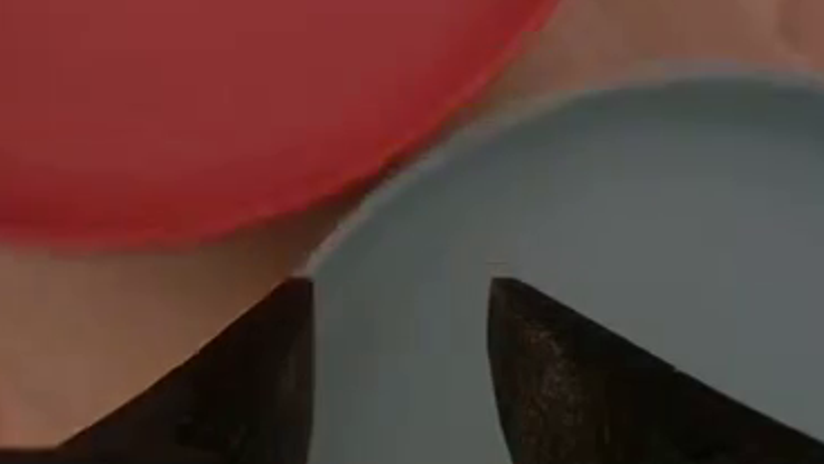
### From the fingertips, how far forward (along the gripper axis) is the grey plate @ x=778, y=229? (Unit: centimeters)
5.2 cm

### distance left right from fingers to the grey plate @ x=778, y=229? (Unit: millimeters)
right by 86 mm

